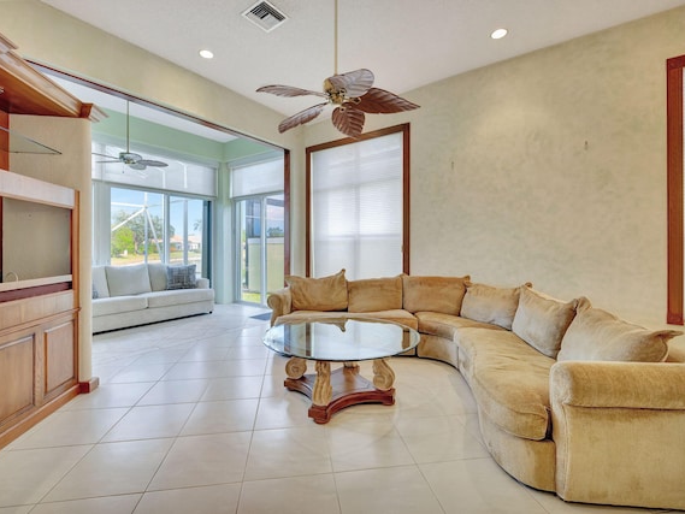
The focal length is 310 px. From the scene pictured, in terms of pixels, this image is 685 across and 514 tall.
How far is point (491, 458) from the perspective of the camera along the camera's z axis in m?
1.80

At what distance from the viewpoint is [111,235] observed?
18.0ft

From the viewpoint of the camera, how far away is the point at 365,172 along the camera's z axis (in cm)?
478

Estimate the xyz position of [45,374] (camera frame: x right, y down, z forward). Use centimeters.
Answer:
(-211, 84, 223)

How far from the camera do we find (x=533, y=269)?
347cm

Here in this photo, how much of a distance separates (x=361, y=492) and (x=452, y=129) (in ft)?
12.9

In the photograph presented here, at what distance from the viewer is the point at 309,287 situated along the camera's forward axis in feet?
13.3

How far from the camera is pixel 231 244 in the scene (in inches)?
274

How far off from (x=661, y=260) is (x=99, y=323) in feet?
21.2

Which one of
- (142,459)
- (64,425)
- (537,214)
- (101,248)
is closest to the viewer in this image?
(142,459)

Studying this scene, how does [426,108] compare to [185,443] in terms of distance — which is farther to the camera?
[426,108]

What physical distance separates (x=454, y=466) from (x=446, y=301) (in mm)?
2281

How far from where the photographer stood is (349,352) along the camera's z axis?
227 centimetres

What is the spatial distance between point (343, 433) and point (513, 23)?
12.5 ft

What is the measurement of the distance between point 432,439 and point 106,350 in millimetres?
3715

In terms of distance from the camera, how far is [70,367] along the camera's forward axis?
2.52 metres

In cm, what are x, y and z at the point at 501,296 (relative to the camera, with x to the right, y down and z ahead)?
(169, 42, 336)

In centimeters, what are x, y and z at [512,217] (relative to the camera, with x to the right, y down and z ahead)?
(194, -45, 360)

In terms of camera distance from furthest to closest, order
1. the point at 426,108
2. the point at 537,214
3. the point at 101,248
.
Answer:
1. the point at 101,248
2. the point at 426,108
3. the point at 537,214

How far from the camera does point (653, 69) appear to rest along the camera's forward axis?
9.32ft

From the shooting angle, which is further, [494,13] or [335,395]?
[494,13]

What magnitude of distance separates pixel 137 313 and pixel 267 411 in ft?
11.7

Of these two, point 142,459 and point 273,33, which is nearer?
point 142,459
